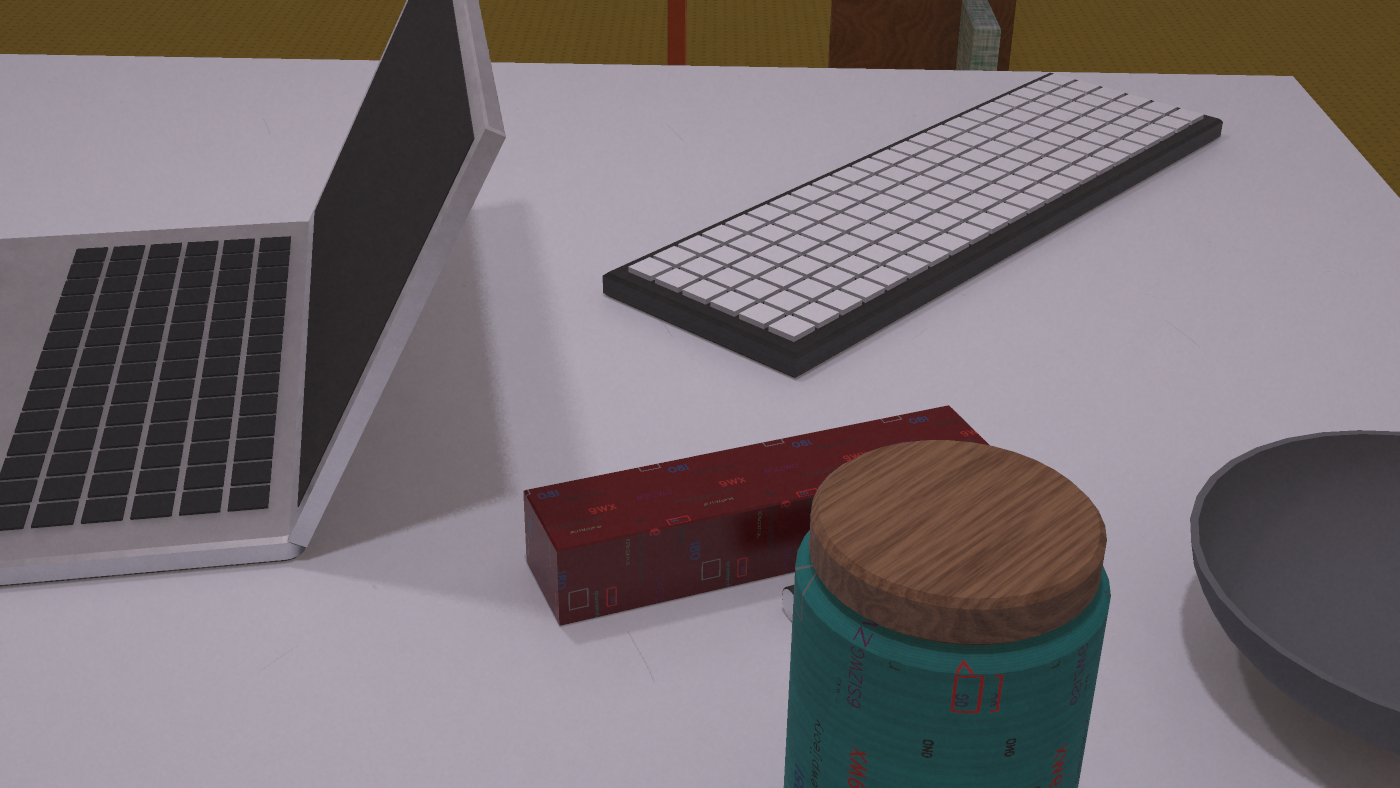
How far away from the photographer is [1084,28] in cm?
378.5

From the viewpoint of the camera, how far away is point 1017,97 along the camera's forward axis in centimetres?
109.1

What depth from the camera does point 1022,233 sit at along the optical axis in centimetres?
91.9

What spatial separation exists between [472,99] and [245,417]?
0.200m

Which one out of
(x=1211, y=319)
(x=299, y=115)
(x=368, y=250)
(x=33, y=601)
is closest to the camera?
(x=33, y=601)

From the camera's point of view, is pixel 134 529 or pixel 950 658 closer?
pixel 950 658

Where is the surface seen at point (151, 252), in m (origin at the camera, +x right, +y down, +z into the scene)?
(-0.290, -0.075, 0.880)

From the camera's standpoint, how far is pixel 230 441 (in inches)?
28.39

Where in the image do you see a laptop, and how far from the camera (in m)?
[234, 339], 0.799 m

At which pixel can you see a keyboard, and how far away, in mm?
(906, 221), 918 mm

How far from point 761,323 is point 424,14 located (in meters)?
0.219

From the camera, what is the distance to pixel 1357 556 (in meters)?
0.663

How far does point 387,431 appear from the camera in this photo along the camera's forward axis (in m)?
0.753

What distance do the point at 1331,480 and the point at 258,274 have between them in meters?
0.527

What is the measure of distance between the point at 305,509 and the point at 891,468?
0.278 m

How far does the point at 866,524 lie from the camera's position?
0.448 metres

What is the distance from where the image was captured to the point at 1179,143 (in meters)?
1.036

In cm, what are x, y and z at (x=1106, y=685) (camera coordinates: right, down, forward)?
(14.8, 10.6, 60.8)

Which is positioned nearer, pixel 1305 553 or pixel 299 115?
pixel 1305 553
